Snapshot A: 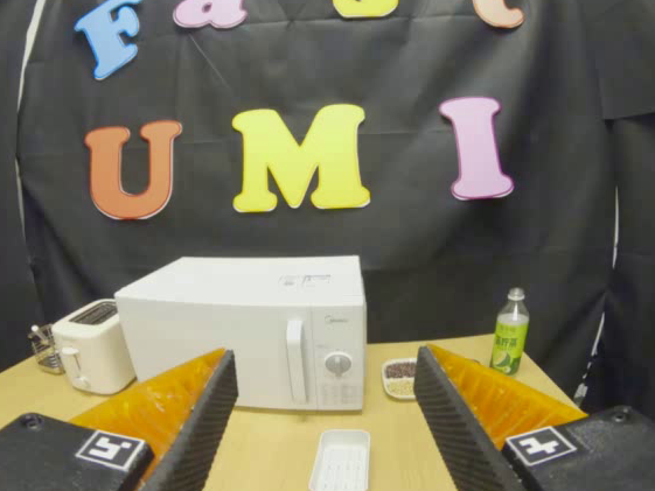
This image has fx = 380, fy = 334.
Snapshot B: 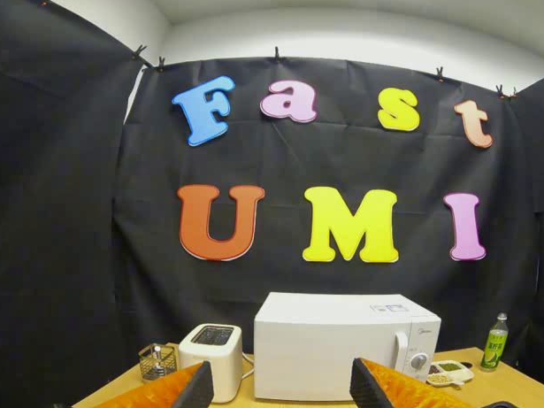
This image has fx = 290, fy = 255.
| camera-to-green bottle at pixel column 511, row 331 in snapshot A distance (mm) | 614 |
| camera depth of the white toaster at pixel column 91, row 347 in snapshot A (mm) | 572 |
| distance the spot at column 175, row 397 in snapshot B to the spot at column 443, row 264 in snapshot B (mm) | 1040 |
